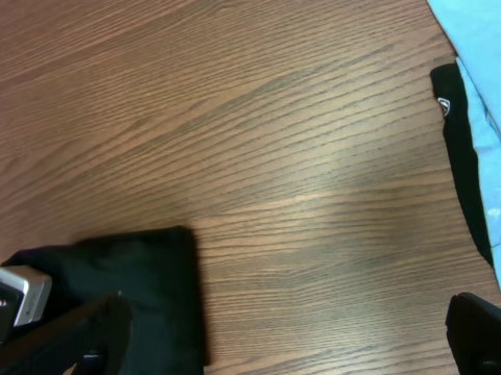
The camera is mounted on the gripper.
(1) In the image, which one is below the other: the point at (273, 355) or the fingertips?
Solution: the point at (273, 355)
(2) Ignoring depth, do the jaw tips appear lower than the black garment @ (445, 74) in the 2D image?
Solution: yes
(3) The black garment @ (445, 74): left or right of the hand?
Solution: right
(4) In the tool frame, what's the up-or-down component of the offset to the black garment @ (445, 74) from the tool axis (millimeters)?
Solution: up: 39 millimetres
